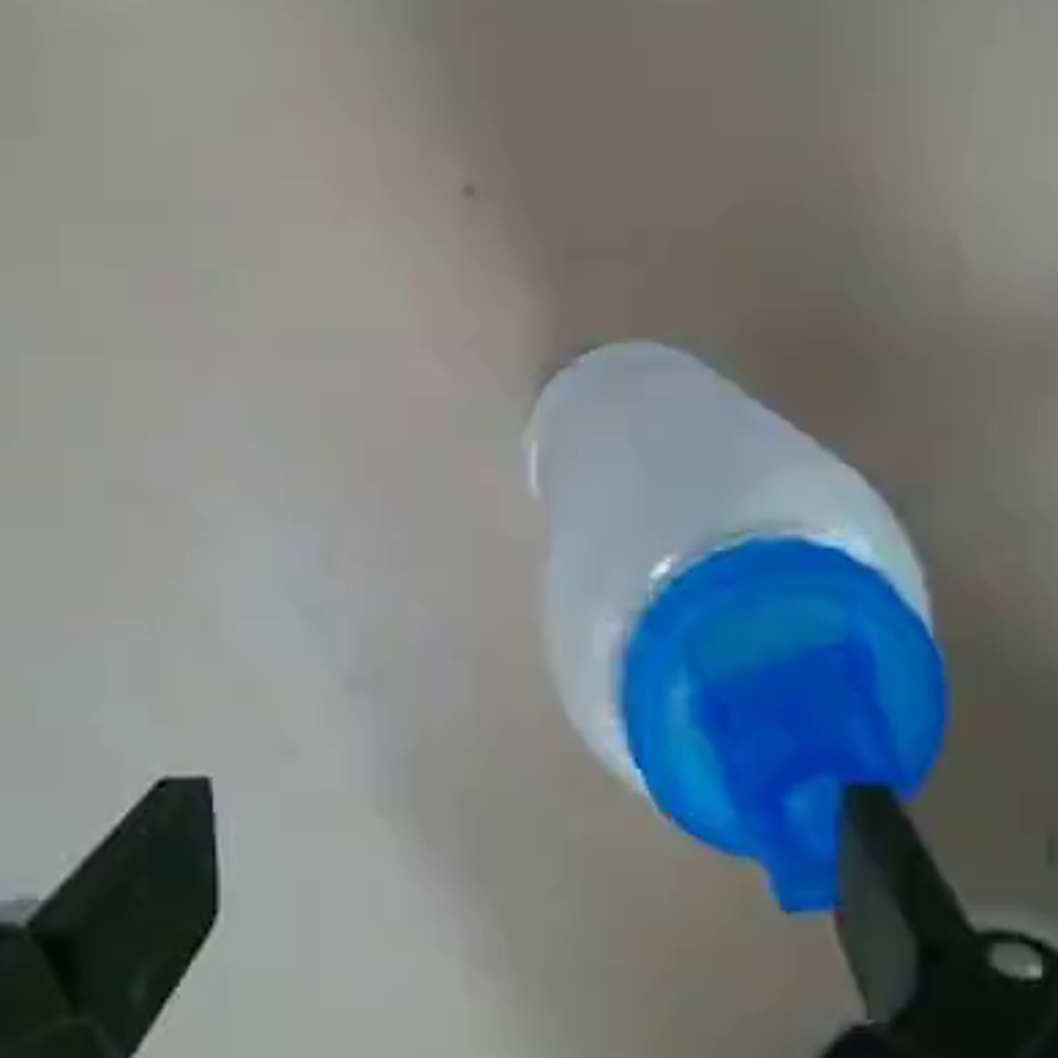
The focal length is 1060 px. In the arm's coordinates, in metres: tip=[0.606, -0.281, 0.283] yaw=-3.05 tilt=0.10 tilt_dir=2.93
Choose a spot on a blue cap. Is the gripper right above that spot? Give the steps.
Blue cap: pixel (783, 693)
Spot straight below the gripper: (513, 472)
Error right in the image ≈ 0.042 m
Error up in the image ≈ 0.007 m (as if seen from straight overhead; perspective puts the point's pixel below the landing spot)
Image right, in the arm's axes = (cos(yaw), sin(yaw)) = (cos(-3.05), sin(-3.05)) = (-0.996, -0.091)
Image up, in the arm's axes = (-sin(yaw), cos(yaw)) = (0.091, -0.996)
Move = error right · image right + error up · image up = 0.042 · (-0.996, -0.091) + 0.007 · (0.091, -0.996) = (-0.041, -0.011) m
Goal = tip + move = (0.606, -0.281) + (-0.041, -0.011) = (0.565, -0.292) m
Distance to move = √((-0.041)² + (-0.011)²) = 0.042 m
Lined up (within 0.02 m)? 0.042 ≥ 0.02, so no
